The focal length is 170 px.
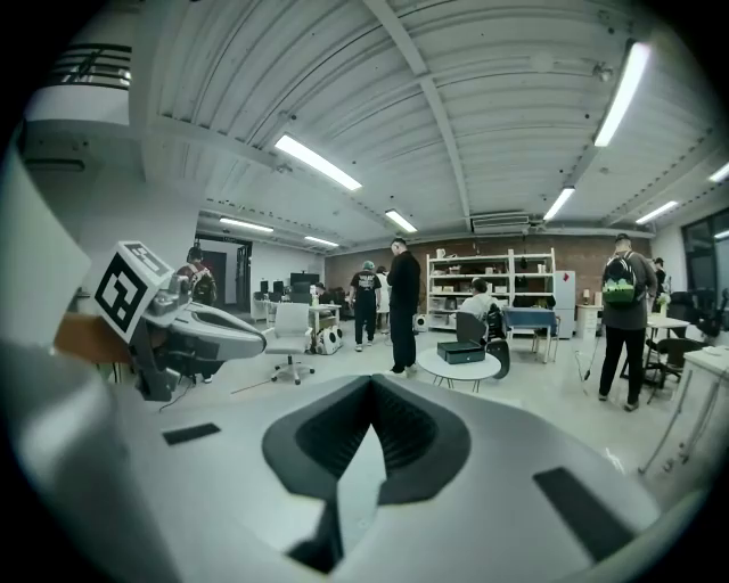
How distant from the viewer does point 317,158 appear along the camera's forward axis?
154.9 cm

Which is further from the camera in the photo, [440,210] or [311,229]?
[311,229]

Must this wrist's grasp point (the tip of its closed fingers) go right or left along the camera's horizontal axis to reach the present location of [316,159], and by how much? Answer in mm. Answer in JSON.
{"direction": "left", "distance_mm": 578}

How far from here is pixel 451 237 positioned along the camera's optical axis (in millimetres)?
4396

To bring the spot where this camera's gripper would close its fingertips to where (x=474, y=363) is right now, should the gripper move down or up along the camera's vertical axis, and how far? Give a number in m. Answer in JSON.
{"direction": "down", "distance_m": 0.370}

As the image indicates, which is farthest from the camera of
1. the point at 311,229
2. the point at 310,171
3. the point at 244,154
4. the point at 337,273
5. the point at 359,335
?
the point at 337,273

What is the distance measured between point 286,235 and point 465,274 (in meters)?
5.111

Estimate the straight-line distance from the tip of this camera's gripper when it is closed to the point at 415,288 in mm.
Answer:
1941

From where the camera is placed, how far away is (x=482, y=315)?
177.3cm

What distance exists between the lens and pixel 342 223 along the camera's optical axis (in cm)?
451.6

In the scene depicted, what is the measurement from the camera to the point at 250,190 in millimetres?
2515

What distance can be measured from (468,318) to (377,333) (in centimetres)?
267.6

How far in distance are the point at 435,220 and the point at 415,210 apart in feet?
2.778

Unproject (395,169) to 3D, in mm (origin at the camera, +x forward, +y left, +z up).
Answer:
(2250, -380, 1793)

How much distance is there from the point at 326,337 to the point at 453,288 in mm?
3181

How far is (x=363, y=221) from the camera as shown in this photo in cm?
436.3

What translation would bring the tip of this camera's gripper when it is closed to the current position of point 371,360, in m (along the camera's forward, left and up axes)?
(2.485, -0.033, -1.060)

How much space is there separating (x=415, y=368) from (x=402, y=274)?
4.096ft

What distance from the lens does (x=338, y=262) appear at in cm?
646.7

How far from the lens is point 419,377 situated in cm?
198.0

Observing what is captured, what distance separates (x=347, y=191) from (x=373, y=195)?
0.483 meters

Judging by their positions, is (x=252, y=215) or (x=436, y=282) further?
(x=436, y=282)

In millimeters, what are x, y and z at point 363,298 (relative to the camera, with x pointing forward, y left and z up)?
(3056, 112, -168)

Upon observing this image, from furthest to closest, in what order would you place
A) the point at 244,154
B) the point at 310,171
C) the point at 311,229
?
the point at 311,229 > the point at 310,171 > the point at 244,154

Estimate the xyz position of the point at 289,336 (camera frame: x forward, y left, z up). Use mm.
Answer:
(2147, 1076, -630)

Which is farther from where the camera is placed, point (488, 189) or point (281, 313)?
point (488, 189)

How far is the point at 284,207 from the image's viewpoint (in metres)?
3.389
